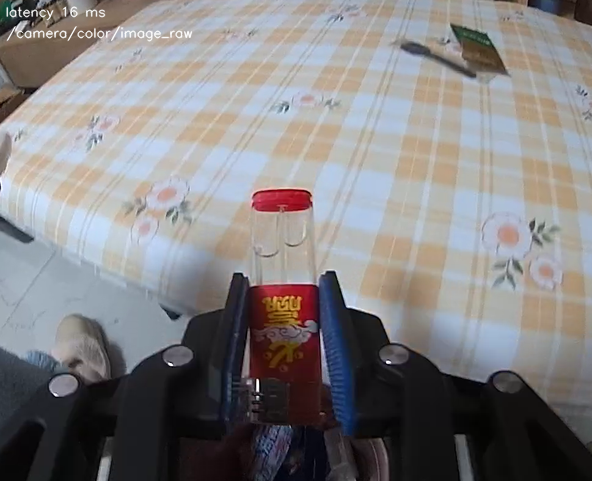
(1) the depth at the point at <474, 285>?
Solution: 21.9 cm
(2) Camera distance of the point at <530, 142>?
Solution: 28.0 cm
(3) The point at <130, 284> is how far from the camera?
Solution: 28.9 cm
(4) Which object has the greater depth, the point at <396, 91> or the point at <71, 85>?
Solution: The point at <71, 85>
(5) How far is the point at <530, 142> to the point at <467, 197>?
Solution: 9.8 cm
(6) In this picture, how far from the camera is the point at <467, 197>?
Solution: 25.9 cm
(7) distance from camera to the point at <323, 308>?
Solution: 11.2 cm
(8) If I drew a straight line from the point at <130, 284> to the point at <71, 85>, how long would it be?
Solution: 42.2 cm
